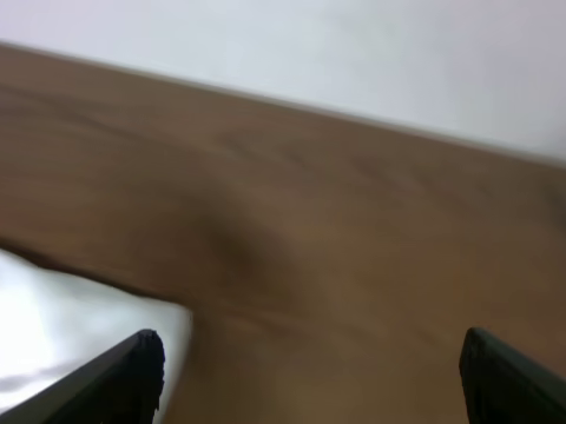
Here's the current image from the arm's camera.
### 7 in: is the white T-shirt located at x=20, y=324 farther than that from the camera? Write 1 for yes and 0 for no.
1

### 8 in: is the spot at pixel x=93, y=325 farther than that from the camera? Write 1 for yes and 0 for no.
1

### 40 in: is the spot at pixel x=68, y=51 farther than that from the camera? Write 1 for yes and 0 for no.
0

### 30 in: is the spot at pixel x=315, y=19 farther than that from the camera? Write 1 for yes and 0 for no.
0

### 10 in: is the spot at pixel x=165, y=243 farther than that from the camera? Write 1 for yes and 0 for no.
1

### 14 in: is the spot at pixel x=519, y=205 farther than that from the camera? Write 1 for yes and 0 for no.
1

